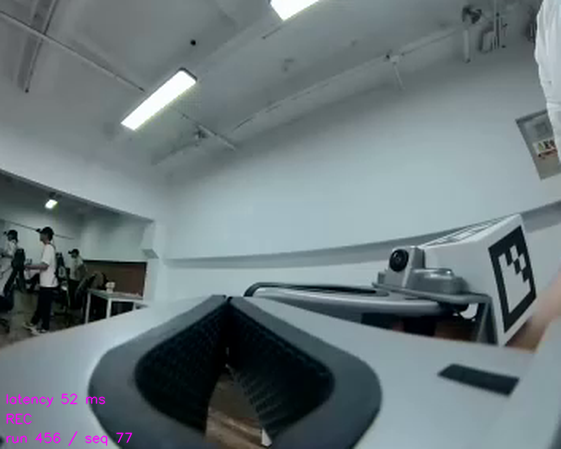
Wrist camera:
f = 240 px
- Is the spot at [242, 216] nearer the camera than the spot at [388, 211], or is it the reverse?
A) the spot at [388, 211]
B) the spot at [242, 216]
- A
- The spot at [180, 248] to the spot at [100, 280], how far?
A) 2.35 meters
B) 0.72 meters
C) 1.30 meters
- A
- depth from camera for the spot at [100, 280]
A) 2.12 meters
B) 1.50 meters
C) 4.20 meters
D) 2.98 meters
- C
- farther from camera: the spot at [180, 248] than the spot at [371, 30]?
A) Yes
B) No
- A
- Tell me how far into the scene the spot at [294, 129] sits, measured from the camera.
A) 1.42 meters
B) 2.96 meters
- B
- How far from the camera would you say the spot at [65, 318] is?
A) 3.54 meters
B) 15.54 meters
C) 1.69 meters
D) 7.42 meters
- A
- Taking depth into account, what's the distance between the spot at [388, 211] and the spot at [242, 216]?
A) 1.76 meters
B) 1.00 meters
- A
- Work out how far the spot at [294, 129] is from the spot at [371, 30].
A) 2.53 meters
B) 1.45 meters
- B
